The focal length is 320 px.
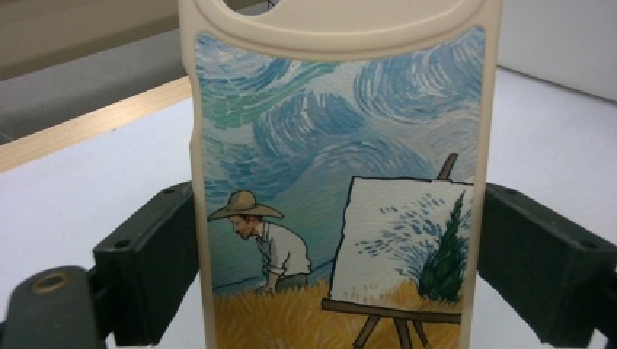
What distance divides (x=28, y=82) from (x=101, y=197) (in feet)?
6.88

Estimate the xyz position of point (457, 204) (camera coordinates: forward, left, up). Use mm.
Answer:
(77, -37, -7)

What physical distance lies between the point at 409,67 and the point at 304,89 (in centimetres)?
2.4

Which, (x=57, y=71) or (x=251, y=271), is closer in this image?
(x=251, y=271)

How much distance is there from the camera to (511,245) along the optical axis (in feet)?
0.24

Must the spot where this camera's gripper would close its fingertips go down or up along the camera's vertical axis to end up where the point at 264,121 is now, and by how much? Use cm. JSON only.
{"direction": "up", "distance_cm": 2.0}

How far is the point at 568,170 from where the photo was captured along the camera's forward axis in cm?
25.3

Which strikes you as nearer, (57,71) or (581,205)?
(581,205)

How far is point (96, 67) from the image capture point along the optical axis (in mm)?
1907

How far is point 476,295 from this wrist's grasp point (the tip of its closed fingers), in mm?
134

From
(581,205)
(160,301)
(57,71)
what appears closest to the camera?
(160,301)

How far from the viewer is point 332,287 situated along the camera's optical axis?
0.08 metres

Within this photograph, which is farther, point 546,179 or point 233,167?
point 546,179

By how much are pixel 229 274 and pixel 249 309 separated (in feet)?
0.04

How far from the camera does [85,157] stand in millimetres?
293

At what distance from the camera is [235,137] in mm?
75

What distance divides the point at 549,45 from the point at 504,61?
0.148 ft

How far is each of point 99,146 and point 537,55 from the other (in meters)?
0.45

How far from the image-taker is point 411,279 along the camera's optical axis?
8.1 cm

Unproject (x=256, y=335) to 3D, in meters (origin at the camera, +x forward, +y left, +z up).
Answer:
(0.084, 0.014, -0.043)

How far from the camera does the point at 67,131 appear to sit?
1.173ft

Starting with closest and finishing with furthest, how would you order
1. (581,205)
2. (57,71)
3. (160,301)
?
(160,301)
(581,205)
(57,71)

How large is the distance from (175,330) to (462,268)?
164mm

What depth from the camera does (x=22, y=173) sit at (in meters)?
0.28

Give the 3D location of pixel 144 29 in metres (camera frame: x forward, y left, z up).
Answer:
(1.437, 0.751, 0.665)

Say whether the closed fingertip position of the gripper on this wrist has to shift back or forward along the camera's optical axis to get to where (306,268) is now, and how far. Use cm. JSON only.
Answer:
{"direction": "back", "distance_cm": 3.4}

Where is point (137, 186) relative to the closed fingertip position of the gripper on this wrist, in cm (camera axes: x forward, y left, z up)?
(15.0, 15.3, -0.3)
